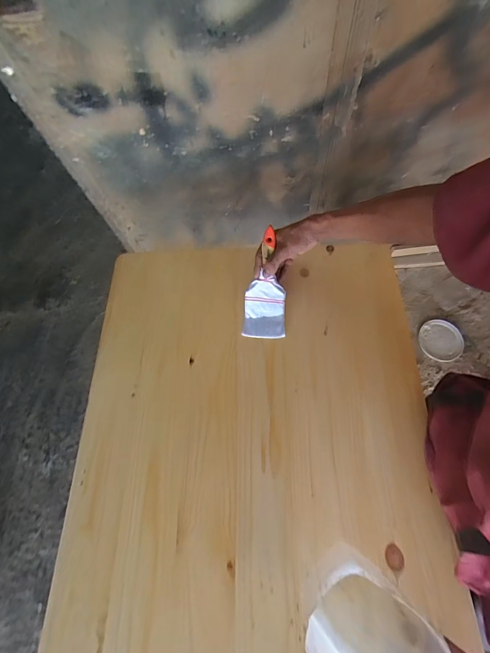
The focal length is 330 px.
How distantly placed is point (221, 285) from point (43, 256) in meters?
1.31

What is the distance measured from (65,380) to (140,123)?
43.12 inches

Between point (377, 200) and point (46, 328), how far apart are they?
4.850ft

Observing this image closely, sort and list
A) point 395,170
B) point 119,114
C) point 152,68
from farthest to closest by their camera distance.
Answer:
point 395,170 → point 119,114 → point 152,68

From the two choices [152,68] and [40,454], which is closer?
[152,68]

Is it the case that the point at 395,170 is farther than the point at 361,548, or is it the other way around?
the point at 395,170

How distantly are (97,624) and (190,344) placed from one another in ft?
1.35

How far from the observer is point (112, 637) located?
52.3 centimetres

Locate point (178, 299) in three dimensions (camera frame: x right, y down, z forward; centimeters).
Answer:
(-12.8, -5.8, 66.2)

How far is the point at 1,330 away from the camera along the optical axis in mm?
1479

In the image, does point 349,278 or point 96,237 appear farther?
point 96,237

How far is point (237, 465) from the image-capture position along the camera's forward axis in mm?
618

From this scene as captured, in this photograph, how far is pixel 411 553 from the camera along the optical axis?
524 mm

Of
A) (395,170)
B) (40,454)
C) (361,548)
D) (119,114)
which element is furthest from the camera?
(40,454)

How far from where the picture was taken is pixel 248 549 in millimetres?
544

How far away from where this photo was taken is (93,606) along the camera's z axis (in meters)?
0.54

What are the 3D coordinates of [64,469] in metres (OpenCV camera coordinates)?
(-0.636, 0.494, 1.298)

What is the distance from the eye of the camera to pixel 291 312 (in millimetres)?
670

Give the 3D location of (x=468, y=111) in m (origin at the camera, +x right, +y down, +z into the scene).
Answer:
(0.638, -0.615, 0.844)

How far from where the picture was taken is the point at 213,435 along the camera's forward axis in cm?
63.7

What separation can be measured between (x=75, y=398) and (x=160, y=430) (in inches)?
36.15

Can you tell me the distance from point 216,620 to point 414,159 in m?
1.18

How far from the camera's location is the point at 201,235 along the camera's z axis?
1142 millimetres
